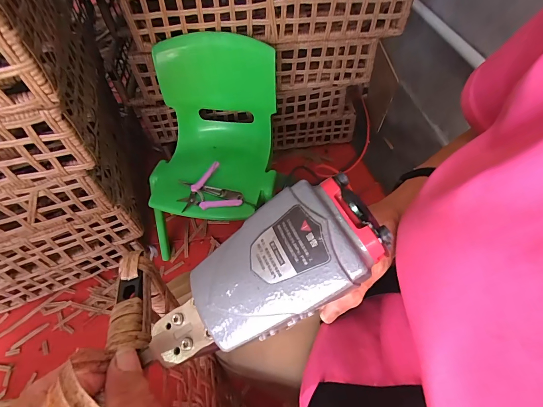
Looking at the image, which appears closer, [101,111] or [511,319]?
[511,319]

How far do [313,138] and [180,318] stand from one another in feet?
3.395

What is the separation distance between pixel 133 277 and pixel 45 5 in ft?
1.690

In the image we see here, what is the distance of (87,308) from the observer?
2.818 feet

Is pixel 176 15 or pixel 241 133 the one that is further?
pixel 241 133

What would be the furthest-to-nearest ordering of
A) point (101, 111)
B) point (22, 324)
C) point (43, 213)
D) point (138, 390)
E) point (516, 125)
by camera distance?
1. point (101, 111)
2. point (22, 324)
3. point (43, 213)
4. point (516, 125)
5. point (138, 390)

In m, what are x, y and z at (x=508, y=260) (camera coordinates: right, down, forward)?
(0.126, 0.030, 0.165)

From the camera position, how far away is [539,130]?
19.1 centimetres

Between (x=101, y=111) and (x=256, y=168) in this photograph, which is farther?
(x=101, y=111)

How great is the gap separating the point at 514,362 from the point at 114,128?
1.251m

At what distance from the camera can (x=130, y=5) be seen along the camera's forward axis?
65.7 centimetres

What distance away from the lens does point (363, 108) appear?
45.20 inches

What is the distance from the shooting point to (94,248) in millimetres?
747

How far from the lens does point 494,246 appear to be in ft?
0.567

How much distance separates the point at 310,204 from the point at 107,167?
685 mm

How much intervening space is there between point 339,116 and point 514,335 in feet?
3.267

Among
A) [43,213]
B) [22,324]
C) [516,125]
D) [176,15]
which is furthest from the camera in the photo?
[22,324]

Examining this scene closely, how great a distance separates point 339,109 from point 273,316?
99.0cm

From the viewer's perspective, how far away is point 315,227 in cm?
14.9

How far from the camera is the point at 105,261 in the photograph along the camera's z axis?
867 millimetres

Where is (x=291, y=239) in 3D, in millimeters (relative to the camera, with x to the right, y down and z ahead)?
(10, 18, 152)

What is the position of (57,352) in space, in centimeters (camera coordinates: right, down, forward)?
(-56.4, 39.3, 81.5)

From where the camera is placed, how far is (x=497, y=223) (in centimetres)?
17.5
